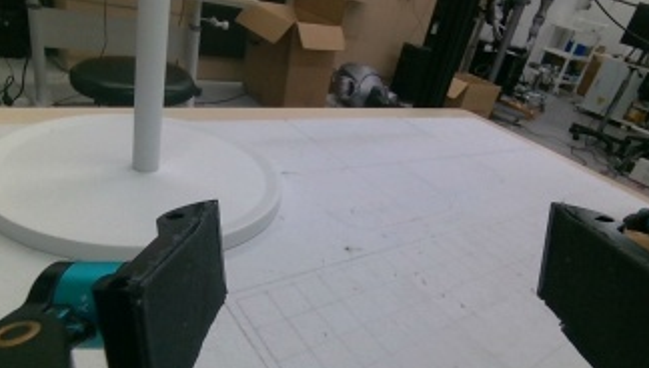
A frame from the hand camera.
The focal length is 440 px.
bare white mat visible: Yes.
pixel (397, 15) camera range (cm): 317.4
